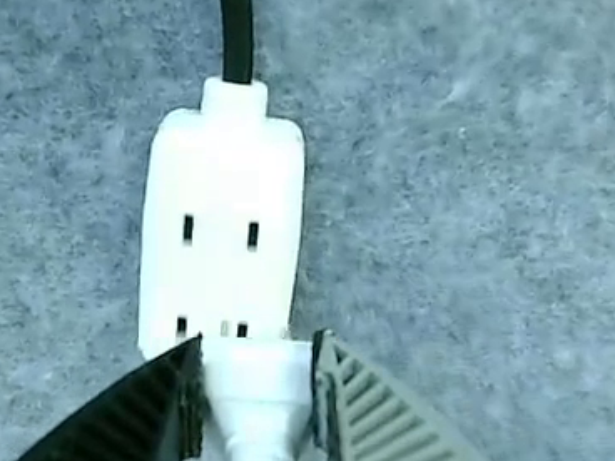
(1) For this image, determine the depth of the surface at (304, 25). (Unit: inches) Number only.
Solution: 5.5
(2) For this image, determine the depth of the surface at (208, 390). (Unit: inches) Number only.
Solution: 5.1
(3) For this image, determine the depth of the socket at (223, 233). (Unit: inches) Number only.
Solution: 5.6
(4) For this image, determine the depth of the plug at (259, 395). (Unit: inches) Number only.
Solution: 5.1
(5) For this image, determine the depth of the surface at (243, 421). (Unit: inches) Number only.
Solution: 4.9
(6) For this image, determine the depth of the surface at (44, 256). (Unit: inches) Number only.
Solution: 6.4
